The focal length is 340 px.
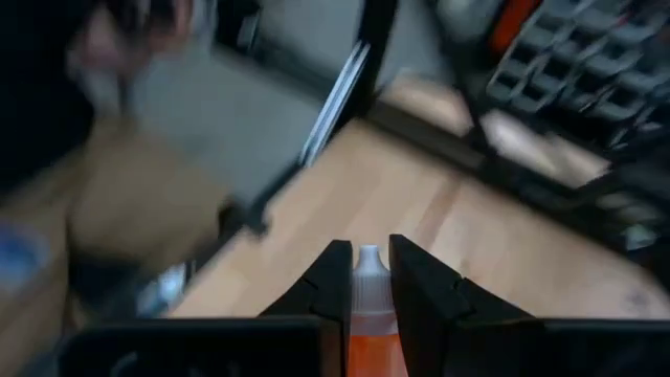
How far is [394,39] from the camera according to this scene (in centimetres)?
41.7

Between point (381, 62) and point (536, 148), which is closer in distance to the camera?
point (381, 62)

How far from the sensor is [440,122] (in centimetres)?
50.3

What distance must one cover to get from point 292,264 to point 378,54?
27.5 cm

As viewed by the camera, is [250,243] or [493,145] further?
[493,145]

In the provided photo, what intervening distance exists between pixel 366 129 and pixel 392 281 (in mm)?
422

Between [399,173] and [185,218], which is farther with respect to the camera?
[399,173]

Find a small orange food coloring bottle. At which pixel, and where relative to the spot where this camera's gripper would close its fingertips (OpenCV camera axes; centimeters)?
(369, 325), offset (-0.2, 1.6, -2.2)

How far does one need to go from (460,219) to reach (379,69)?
218 millimetres

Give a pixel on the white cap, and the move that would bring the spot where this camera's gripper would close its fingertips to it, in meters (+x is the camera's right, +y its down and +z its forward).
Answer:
[369, 264], offset (-0.002, 0.001, -0.021)

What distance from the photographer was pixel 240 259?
0.344m

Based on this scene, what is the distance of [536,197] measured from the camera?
434mm

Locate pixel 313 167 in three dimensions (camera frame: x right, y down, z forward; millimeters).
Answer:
(-30, -30, 437)

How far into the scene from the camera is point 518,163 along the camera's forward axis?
1.523ft

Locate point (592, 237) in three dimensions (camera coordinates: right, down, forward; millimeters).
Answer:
(320, 59, 422)

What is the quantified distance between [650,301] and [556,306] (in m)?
0.121

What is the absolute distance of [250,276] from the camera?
13.15 inches

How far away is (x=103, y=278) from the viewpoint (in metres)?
0.327

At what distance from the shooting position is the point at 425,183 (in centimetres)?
44.5
